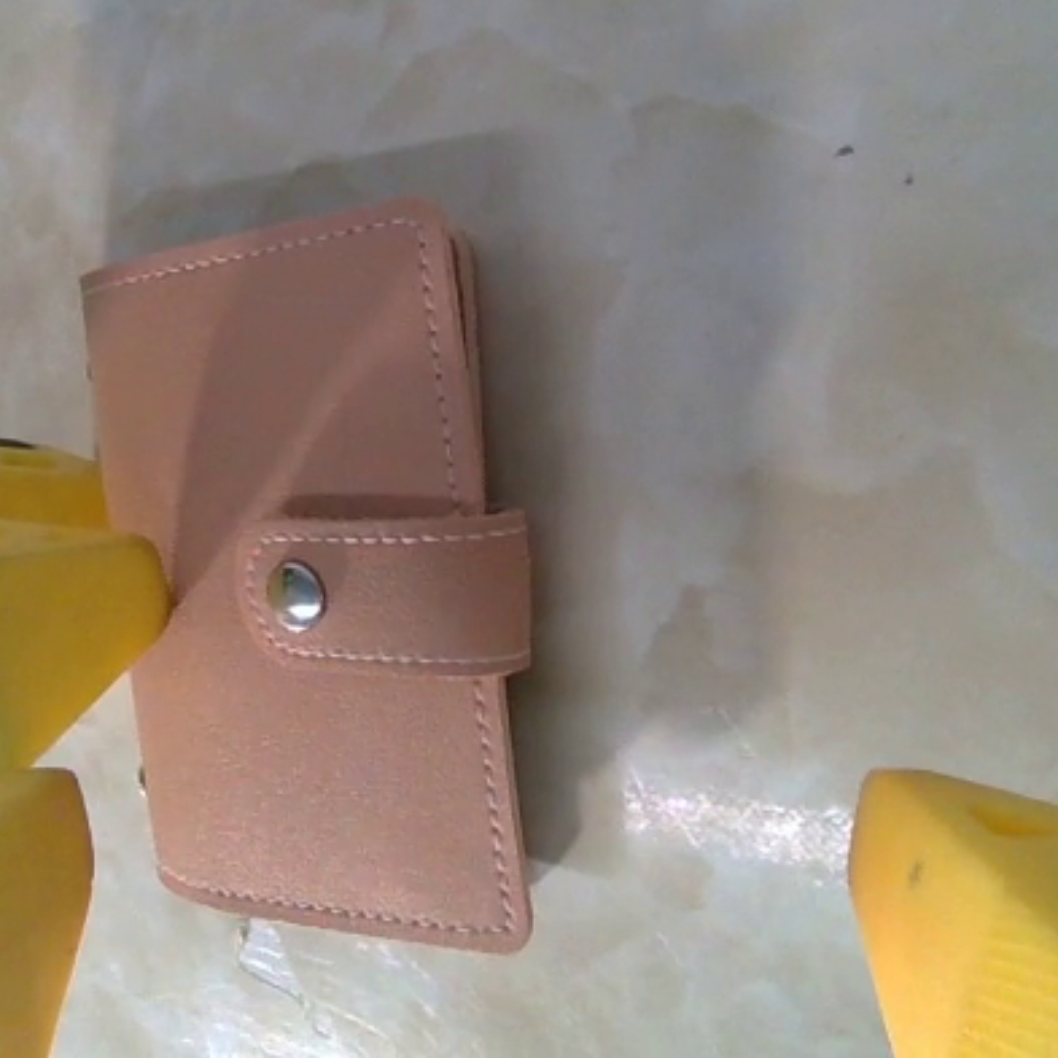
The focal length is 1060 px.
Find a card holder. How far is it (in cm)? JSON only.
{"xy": [289, 426], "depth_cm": 15.2}
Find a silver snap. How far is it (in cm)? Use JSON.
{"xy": [294, 588], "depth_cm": 14.7}
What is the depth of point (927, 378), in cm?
12.2
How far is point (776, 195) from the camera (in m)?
0.130
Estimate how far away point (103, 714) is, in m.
0.220
